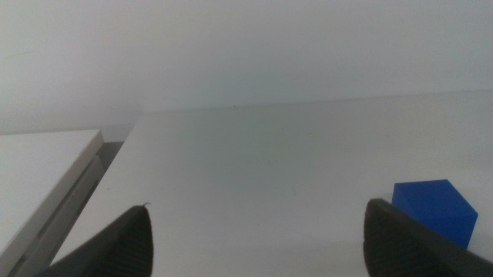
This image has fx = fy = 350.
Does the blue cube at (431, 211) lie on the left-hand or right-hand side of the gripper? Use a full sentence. Aligning the TCP with the blue cube at (431, 211) requires a shift to the right.
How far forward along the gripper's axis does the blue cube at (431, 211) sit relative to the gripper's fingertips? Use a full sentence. Moving straight along its axis, the tool tip reaches the level of the blue cube at (431, 211) after 14.3 cm.
